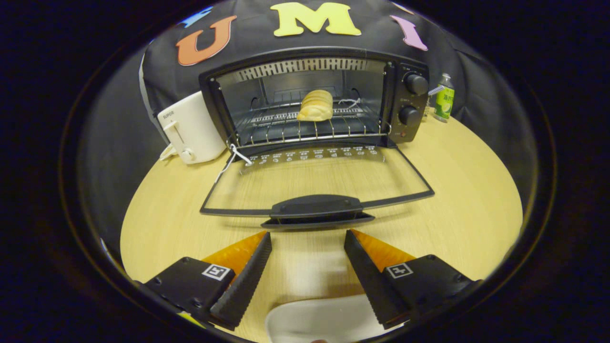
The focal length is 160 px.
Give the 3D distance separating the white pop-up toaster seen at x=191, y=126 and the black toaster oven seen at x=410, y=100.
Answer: approx. 0.356 meters
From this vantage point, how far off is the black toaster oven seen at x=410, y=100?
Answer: approx. 0.164 meters
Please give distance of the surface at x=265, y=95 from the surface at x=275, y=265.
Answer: approx. 0.409 meters
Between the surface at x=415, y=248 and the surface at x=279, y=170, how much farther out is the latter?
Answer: approx. 0.110 meters
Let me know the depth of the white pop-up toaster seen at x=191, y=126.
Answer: approx. 0.201 meters
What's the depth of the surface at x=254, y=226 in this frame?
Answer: approx. 0.174 meters
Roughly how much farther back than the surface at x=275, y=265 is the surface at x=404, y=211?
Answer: approx. 0.027 meters
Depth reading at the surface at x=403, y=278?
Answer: approx. 0.053 meters
